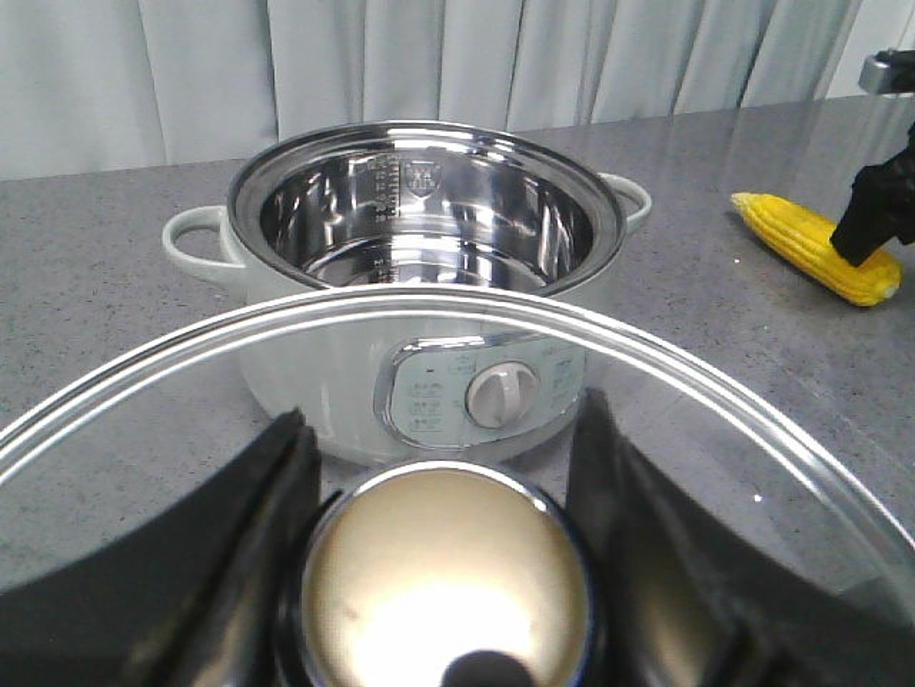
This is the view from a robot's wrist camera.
**Question:** Sorting the corn and the round lid knob by pixel row counted from the top, smallest first, which ends up first in the list: the round lid knob or the corn?
**Answer:** the corn

**Question:** Zoomed in at the top of this image and scrolling down, which of the corn or the round lid knob comes into view first?
**Answer:** the corn

**Question:** Which sits closer to the frame's left border: the round lid knob or the corn?
**Answer:** the round lid knob

**Question:** If you rotated the image a half turn, which side of the corn would the round lid knob be on, left or right?
**Answer:** right

**Question:** If a ripple spread out evenly in all directions from the camera, which object would it pass first, the round lid knob or the corn?
**Answer:** the round lid knob

